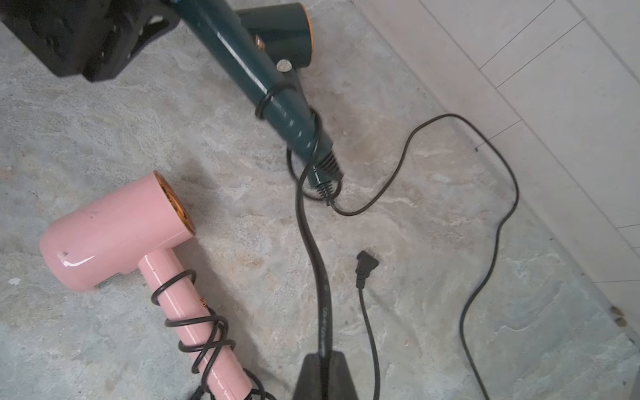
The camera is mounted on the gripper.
Query: Please tell me whether the surface at (262, 266) or the surface at (167, 268) is farther from the camera. Tell me briefly.
Result: I think the surface at (262, 266).
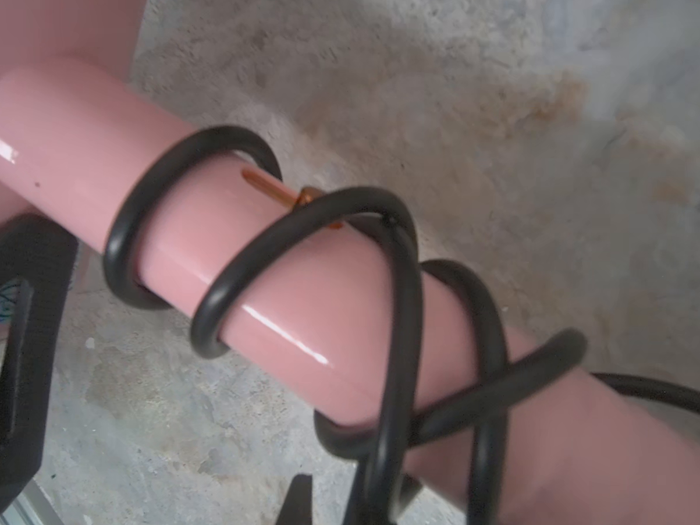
Query: Please tell me whether the surface at (212, 284) or the surface at (633, 251) is farther from the camera. Tell me briefly.
Result: I think the surface at (633, 251).
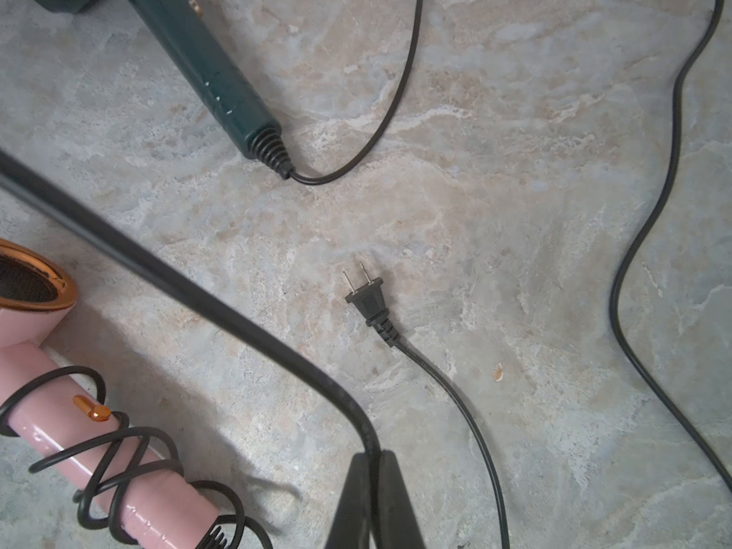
Query: Please tell me whether the surface at (113, 206) or the surface at (36, 422) is farther from the camera. Tell me briefly.
Result: I think the surface at (113, 206).
